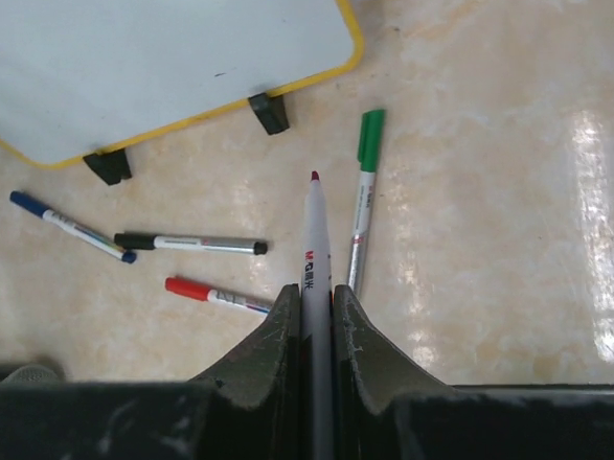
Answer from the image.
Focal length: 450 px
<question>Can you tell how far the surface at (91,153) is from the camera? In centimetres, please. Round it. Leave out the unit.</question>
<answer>37</answer>
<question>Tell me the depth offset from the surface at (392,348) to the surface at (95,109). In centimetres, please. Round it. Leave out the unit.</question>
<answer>24</answer>
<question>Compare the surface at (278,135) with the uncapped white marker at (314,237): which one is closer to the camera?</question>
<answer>uncapped white marker at (314,237)</answer>
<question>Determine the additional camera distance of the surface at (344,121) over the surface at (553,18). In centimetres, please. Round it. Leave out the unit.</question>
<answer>6</answer>
